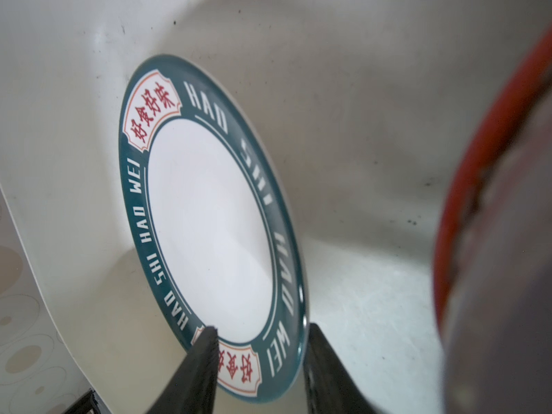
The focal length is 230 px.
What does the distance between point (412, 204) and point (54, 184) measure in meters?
0.229

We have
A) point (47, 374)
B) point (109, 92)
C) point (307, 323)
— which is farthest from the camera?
point (47, 374)

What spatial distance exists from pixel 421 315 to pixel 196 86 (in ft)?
0.430

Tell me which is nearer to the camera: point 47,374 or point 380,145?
point 380,145

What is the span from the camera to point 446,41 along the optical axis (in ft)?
0.236

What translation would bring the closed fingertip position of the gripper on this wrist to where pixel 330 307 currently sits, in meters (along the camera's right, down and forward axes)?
(0.036, 0.000, 0.031)

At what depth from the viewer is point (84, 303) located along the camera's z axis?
19.6cm

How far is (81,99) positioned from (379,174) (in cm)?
20.9

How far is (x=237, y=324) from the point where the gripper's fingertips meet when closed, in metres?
0.052

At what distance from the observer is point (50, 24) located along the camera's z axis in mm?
134

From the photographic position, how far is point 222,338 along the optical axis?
0.151m

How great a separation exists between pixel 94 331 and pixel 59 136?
0.153 m

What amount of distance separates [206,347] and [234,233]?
59 mm

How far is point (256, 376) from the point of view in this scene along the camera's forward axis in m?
0.126

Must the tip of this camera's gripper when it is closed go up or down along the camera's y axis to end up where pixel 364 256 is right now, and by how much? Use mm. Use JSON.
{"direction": "up", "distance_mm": 29}

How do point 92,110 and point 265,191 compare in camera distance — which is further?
point 92,110

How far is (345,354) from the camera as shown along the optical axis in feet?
0.424

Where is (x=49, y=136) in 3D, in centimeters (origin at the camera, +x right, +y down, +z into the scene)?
(-16.0, -4.7, 15.2)

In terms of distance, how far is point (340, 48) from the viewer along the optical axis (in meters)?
0.085

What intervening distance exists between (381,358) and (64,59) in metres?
0.258

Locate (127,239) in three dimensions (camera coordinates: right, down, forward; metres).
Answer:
(-0.149, 0.031, 0.222)

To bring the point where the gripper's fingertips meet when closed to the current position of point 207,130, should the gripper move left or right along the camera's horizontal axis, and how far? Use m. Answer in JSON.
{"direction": "left", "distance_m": 0.025}

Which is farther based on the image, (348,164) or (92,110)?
(92,110)

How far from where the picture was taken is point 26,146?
14.3cm

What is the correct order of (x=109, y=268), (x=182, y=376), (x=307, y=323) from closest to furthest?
(x=182, y=376)
(x=307, y=323)
(x=109, y=268)

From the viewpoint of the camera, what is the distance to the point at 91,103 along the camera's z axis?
169mm

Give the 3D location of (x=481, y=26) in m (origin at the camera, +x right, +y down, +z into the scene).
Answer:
(0.057, -0.047, 0.068)
